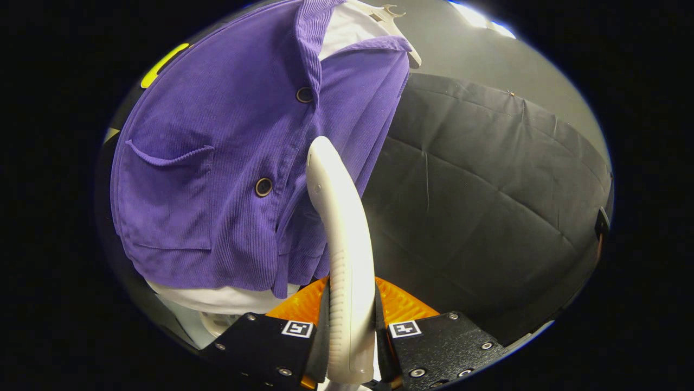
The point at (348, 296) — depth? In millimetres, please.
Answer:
Around 94 millimetres.
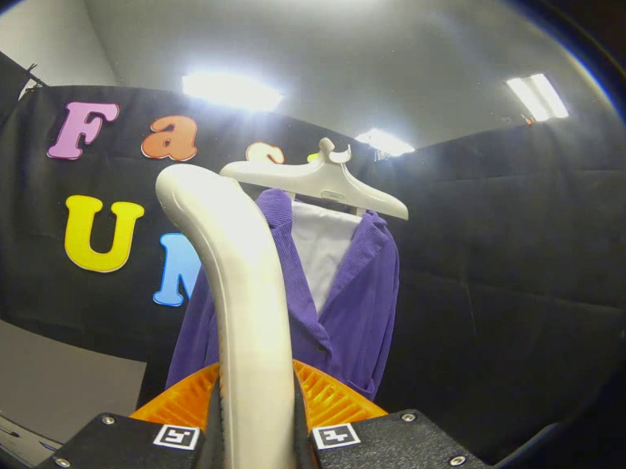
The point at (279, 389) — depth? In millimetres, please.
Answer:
Around 90 millimetres.
